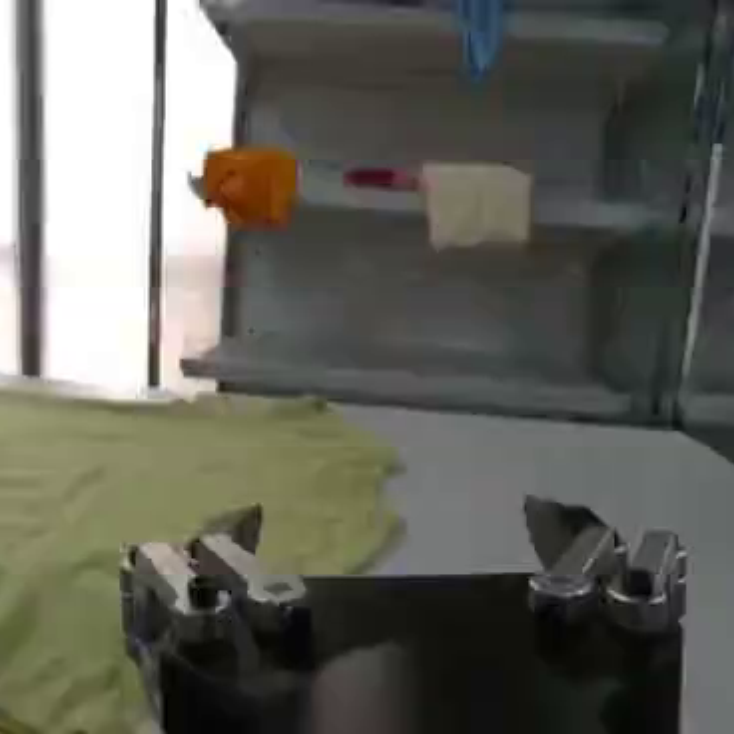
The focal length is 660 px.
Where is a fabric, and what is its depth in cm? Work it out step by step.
Location: (475, 192)
Edge pixels: (427, 206), (529, 206)
Apparent size = 529 − 427 = 102 px
Physical size ≈ 19.5 cm
Distance from the camera = focal length × physical size / apparent size = 660 × 19.5 / 102 = 126.2 cm
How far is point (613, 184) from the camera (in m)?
1.447
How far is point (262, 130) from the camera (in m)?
1.620
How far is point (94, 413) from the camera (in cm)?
58.0
